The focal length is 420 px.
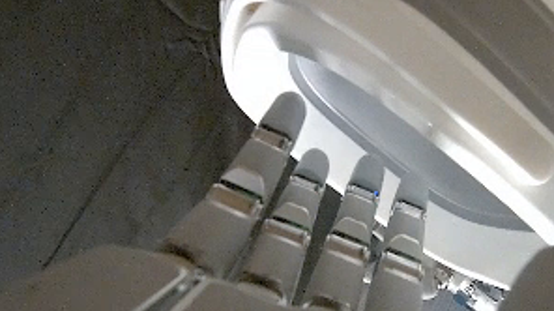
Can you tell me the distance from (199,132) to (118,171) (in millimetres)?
143

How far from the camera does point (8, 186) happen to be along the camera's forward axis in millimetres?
668

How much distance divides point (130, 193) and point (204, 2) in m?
0.314

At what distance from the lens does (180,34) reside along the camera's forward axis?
74.2 centimetres

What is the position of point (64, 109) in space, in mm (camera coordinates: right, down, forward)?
(-281, -52, 681)

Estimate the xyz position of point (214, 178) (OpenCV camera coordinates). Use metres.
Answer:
(-0.110, 0.045, 0.855)

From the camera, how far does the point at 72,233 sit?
0.734 meters

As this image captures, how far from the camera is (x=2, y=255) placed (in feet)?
2.260

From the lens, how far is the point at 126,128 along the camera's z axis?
2.415ft

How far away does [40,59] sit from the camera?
2.130 feet

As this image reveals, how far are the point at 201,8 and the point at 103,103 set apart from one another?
8.02 inches

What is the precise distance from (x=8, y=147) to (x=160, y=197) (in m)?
0.219

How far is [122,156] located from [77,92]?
0.349 feet

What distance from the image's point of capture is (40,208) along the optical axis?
2.291 feet

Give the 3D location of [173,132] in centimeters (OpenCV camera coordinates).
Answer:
(-16.4, -3.2, 78.1)

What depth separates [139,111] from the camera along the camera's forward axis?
2.425 ft

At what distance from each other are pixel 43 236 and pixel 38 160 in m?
0.111

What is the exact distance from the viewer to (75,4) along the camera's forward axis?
2.148ft
